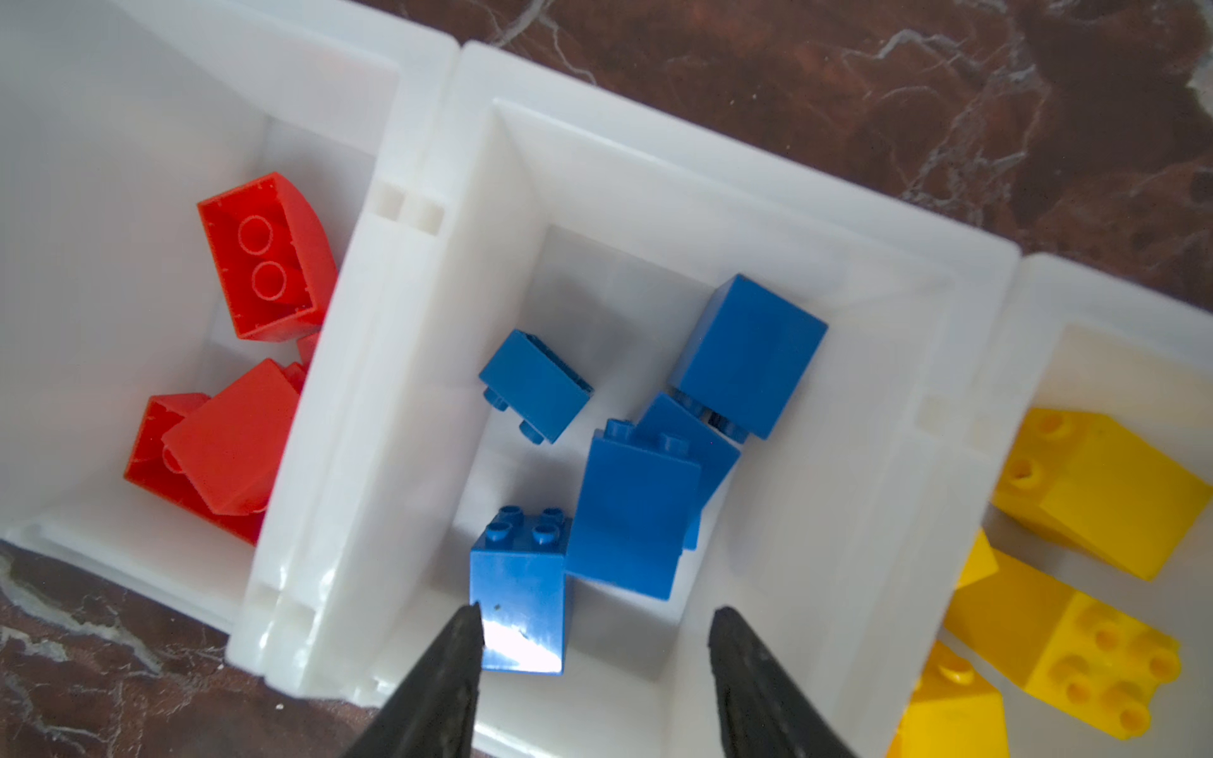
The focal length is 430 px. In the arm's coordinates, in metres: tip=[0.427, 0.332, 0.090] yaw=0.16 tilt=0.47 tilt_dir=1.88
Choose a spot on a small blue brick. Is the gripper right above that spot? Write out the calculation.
Small blue brick: pixel (519, 592)
Going straight down, the gripper lands at: (603, 570)
Error right in the picture ~ -0.028 m
Error up in the picture ~ -0.014 m
Picture right, in the arm's axes = (cos(yaw), sin(yaw)) = (cos(0.16), sin(0.16)) = (0.987, 0.159)
Picture up, in the arm's axes = (-sin(yaw), cos(yaw)) = (-0.159, 0.987)
Move = error right * picture right + error up * picture up = -0.028 * (0.987, 0.159) + (-0.014) * (-0.159, 0.987) = (-0.025, -0.018) m
Target = tip + move = (0.427, 0.332) + (-0.025, -0.018) = (0.402, 0.314) m
Length of the move = sqrt((-0.025)**2 + (-0.018)**2) = 0.031 m
Lined up (within 0.02 m)? 0.031 >= 0.02, so no
